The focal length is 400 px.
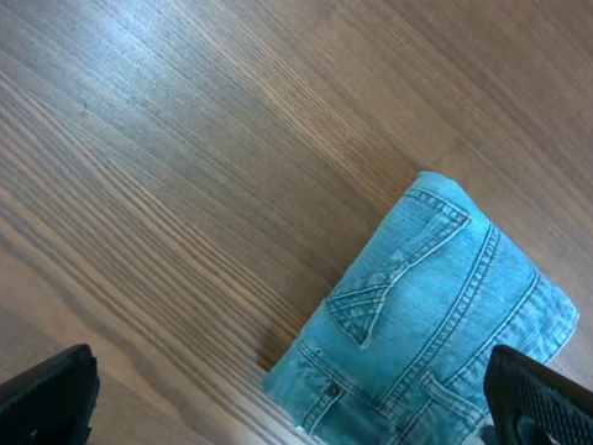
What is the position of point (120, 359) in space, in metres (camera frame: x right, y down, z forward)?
(-0.156, 0.121, 0.353)

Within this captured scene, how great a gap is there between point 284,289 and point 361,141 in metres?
0.152

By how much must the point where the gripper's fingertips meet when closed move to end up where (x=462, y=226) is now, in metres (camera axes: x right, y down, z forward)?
(0.123, -0.031, 0.198)

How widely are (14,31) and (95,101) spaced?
77 millimetres

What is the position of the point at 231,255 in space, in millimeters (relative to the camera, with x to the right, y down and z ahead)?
(-58, 29, 357)

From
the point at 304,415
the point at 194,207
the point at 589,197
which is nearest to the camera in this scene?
the point at 304,415

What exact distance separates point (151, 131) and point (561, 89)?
38.6 cm

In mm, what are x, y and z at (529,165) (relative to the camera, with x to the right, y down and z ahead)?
(229, -56, 393)

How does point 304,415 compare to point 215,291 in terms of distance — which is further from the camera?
point 215,291

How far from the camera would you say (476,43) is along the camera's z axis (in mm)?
368

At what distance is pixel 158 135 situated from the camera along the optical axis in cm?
33.4

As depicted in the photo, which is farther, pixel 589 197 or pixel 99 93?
pixel 589 197

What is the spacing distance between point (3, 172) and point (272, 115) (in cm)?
22.3

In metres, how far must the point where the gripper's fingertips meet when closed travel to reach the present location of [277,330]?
0.286

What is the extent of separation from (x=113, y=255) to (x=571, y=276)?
17.80 inches

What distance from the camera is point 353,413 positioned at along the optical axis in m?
0.302

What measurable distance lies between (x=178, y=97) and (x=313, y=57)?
120mm

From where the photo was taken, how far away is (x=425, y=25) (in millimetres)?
358

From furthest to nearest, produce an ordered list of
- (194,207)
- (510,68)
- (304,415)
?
1. (510,68)
2. (194,207)
3. (304,415)

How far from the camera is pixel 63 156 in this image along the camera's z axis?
32.4 centimetres

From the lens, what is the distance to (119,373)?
0.355m

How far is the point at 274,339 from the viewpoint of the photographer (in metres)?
0.374

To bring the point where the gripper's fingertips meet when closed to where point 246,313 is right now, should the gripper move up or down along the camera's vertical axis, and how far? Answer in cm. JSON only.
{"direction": "down", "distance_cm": 4.9}

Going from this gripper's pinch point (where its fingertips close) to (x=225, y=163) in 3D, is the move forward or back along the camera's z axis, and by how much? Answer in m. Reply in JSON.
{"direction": "forward", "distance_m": 0.251}

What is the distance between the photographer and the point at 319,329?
313 mm

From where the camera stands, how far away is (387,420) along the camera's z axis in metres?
0.301

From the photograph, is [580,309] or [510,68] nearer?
[510,68]
